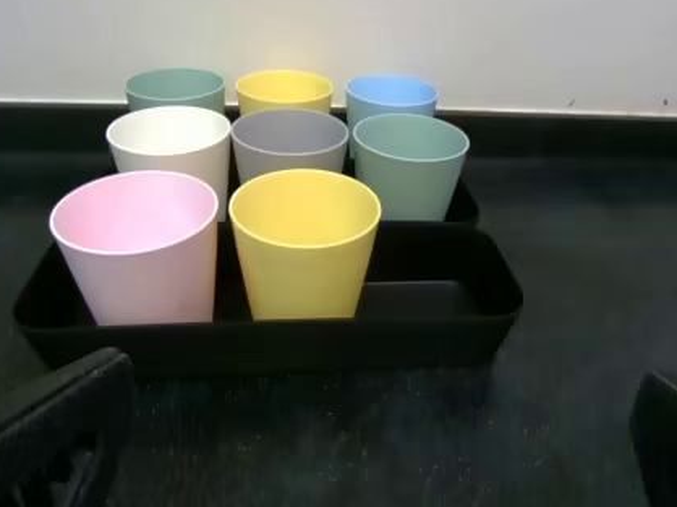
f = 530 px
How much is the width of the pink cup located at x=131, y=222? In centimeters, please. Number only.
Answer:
6.7
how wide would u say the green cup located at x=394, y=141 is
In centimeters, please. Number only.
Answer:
6.5
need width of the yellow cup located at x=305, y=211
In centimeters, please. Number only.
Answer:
6.4
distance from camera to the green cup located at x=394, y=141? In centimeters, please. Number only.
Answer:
37.0
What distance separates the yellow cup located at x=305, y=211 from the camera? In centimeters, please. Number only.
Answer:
29.5
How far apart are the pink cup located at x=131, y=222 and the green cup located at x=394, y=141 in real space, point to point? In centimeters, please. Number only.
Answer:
18.2
